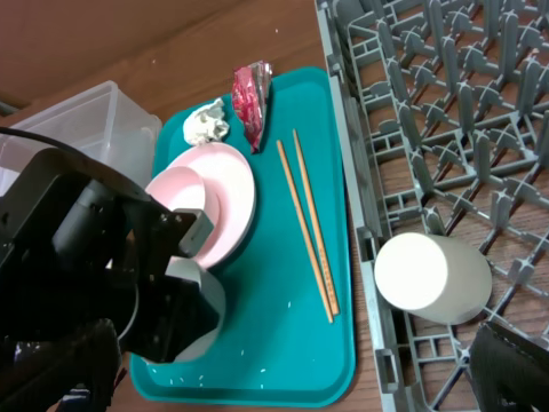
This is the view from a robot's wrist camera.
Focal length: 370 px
Of the two, the surface at (333, 317) and the surface at (39, 374), the farther is the surface at (333, 317).
Seen from the camera, the surface at (531, 301) lies at a depth of thirty centimetres.
The distance between the lens and the surface at (467, 206) is thirty-four centimetres.
From the viewpoint of this photo, the surface at (149, 58) is seventy-two centimetres away.
The camera depth at the surface at (436, 64) is forty-one centimetres.
The surface at (201, 317) appears at a camera distance of thirty-five centimetres.
As the crow flies, the surface at (531, 301) to the surface at (39, 374) is thirty-five centimetres.
